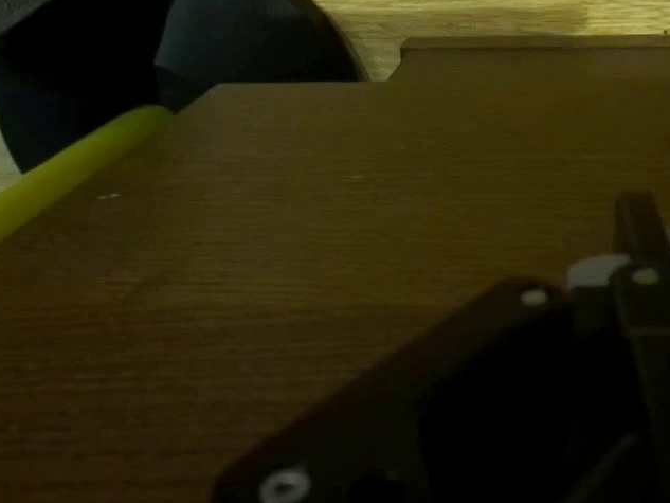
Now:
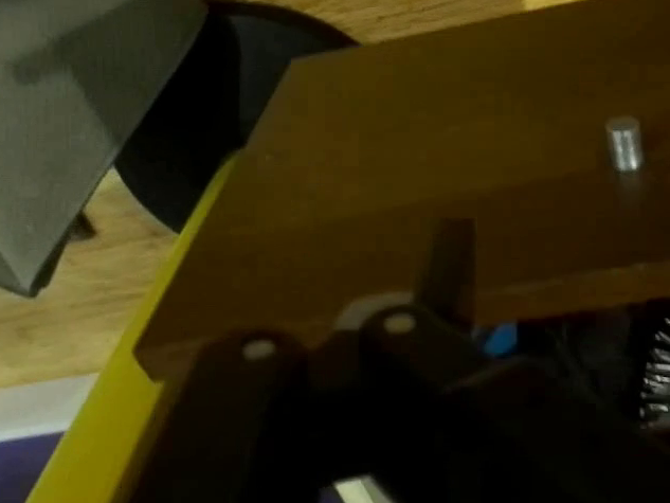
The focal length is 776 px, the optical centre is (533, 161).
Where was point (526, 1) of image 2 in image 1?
[532, 0]
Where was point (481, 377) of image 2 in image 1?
on the gripper
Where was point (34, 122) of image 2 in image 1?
out of view
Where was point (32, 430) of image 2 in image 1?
out of view
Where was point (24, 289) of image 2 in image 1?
out of view
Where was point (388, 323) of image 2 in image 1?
on the gripper
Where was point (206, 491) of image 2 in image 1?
on the gripper
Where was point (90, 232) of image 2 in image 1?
out of view
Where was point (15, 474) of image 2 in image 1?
out of view
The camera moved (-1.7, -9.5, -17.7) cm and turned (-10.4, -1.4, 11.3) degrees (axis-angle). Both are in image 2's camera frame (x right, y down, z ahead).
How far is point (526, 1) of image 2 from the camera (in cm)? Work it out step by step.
Same point in image 1: (532, 0)
Lens distortion: small
Without the rotation = (532, 0) rotated by (10.4, 1.4, -11.3) degrees = (504, -152)
Disparity in y = -152 - 1 = -153 px
Pixels from centre = -152 - 161 = -313 px
Depth = (focal length * move down - pixels from centre * move ahead) / disparity = (776 * (-9.5) - (-313) * (-17.7)) / (-153) = (-7372 - 5540.1) / (-153) = -12912.1 / (-153) = 84.4 cm
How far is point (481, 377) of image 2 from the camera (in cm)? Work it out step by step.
Same point in image 1: it moves with the camera, so can't triangulate
Estimated depth: about 9.5 cm
